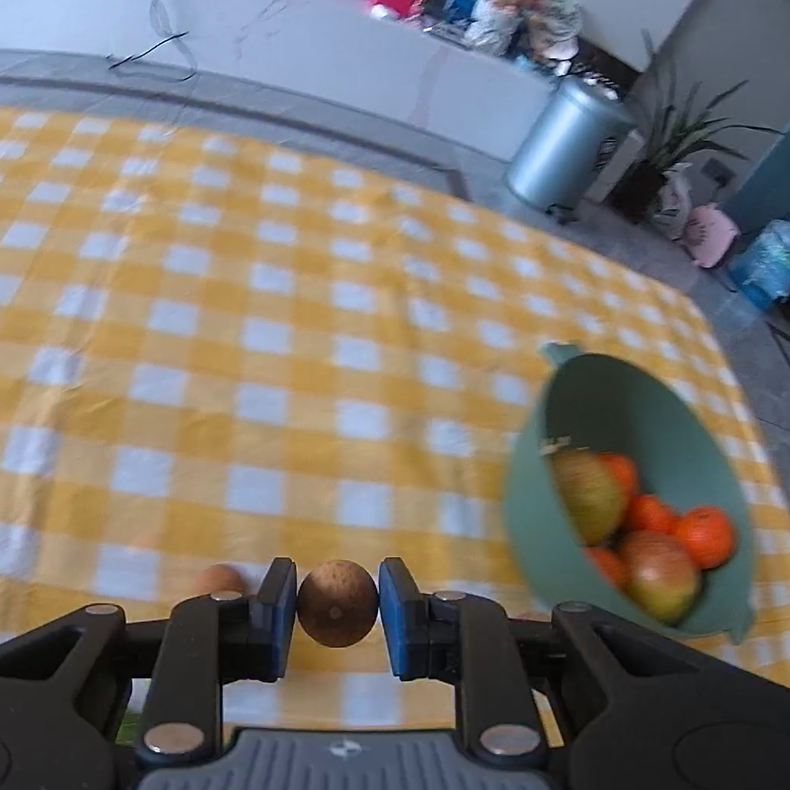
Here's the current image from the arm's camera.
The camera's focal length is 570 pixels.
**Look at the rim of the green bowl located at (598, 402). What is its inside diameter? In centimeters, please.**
19.3

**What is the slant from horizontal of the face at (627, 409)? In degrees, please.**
72

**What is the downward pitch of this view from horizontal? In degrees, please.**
46

